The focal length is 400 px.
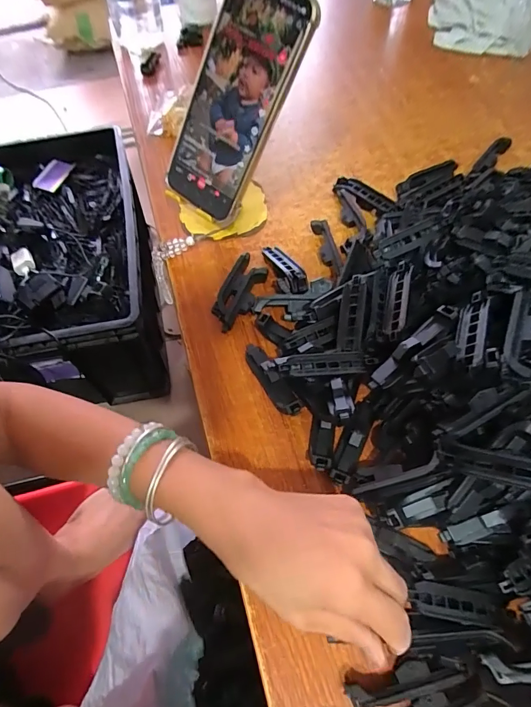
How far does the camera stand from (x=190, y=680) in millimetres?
455

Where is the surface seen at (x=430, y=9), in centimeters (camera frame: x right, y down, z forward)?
(23.6, -49.2, 67.2)

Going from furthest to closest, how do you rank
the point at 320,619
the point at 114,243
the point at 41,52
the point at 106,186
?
the point at 41,52, the point at 106,186, the point at 114,243, the point at 320,619

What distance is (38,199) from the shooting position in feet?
3.162

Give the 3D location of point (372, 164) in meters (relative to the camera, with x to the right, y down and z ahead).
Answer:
(0.117, -0.205, 0.491)

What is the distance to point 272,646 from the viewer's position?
9.33 inches

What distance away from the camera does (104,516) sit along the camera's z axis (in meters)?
0.423

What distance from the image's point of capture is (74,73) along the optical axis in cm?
180.2

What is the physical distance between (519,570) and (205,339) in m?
0.278

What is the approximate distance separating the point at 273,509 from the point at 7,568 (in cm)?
16.9

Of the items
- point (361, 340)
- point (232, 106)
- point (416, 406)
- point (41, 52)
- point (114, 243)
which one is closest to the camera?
point (416, 406)

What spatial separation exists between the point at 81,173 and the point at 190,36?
52.2 cm

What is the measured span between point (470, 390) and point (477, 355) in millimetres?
22

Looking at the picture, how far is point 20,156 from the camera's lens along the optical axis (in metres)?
0.997

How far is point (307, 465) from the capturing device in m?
0.303

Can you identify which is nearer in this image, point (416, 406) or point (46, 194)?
point (416, 406)

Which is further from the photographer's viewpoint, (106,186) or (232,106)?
(106,186)

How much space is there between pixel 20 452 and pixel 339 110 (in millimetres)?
520

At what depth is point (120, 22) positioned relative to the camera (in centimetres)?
61.0

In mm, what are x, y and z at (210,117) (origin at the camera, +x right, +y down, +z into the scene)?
(-51, -200, 374)

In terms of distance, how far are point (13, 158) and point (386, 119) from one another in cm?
92.0

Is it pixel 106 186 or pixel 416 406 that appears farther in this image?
pixel 106 186

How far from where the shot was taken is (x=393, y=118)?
522 mm
